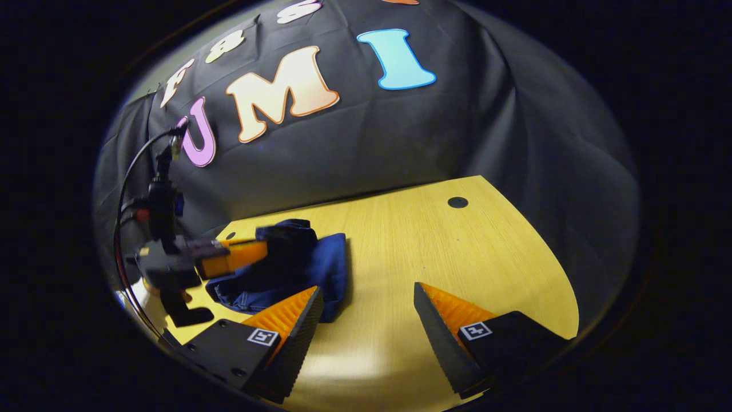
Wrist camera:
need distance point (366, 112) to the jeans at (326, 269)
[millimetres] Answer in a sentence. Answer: A straight line from point (366, 112) to the jeans at (326, 269) would be 454 millimetres long.
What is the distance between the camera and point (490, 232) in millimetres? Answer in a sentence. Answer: The range from the camera to point (490, 232) is 348 millimetres.
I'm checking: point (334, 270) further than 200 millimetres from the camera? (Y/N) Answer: Y.
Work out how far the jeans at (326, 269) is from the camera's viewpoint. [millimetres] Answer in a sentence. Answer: The jeans at (326, 269) sits 358 millimetres from the camera.
